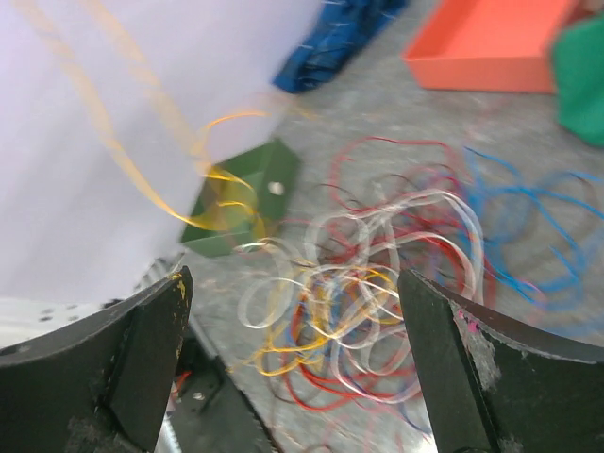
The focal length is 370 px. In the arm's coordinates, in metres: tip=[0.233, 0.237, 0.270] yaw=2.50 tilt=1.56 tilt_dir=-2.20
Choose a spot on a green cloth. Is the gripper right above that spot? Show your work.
Green cloth: at (578, 56)
Going straight down, the gripper lands at: (480, 405)
Gap right in the picture ~ 0.187 m
Gap up in the picture ~ 0.251 m
Picture right, in the arm's axes = (cos(yaw), sin(yaw)) = (cos(2.50), sin(2.50)) = (-0.801, 0.598)
Picture up, in the arm's axes = (-sin(yaw), cos(yaw)) = (-0.598, -0.801)
Move = gap right * picture right + gap up * picture up = 0.187 * (-0.801, 0.598) + 0.251 * (-0.598, -0.801) = (-0.300, -0.089) m
Target = tip + move = (0.233, 0.237) + (-0.300, -0.089) = (-0.067, 0.148) m
Length of the move = sqrt((-0.300)**2 + (-0.089)**2) = 0.313 m
Lined up (within 0.02 m)? 0.313 >= 0.02, so no
